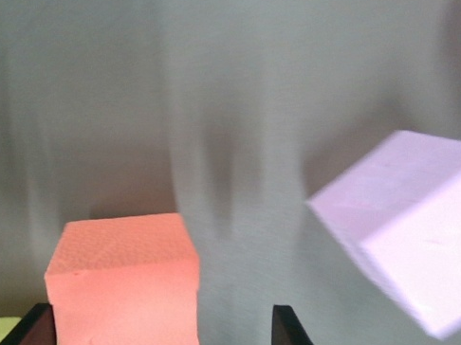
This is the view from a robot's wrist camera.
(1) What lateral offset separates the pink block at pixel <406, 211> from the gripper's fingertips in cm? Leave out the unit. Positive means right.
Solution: +9.7
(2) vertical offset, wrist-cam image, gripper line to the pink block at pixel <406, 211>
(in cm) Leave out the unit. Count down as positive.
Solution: -5.4
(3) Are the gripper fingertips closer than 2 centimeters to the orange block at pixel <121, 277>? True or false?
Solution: False
